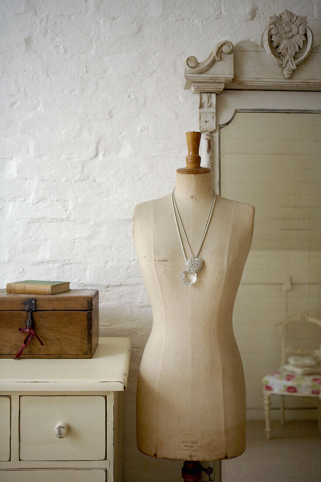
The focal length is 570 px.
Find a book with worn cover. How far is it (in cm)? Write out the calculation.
Location: (38, 287)
Endpoints: (6, 287), (68, 287)
Size in pixels = 68 - 6 = 62 px
Actual size ≈ 17.9 cm
Distance = focal length × actual size / size in pixels = 570 × 17.9 / 62 = 164.6 cm
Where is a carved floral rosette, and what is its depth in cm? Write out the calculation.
Location: (287, 41)
Endpoints: (287, 9), (288, 78)
Size in pixels = √((288 - 287)² + (78 - 9)²) = 69 px
Actual size ≈ 21.9 cm
Distance = focal length × actual size / size in pixels = 570 × 21.9 / 69 = 180.9 cm
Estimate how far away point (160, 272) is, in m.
1.513
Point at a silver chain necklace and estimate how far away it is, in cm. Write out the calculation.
Location: (192, 260)
Endpoints: (174, 189), (191, 284)
Size in pixels = √((191 - 174)² + (284 - 189)²) = 97 px
Actual size ≈ 25.1 cm
Distance = focal length × actual size / size in pixels = 570 × 25.1 / 97 = 147.5 cm
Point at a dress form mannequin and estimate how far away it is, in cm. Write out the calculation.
Location: (191, 323)
Endpoints: (191, 460), (193, 132)
Size in pixels = √((193 - 191)² + (460 - 132)²) = 328 px
Actual size ≈ 85.9 cm
Distance = focal length × actual size / size in pixels = 570 × 85.9 / 328 = 149.3 cm
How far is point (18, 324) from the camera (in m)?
1.613
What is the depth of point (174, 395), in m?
1.485
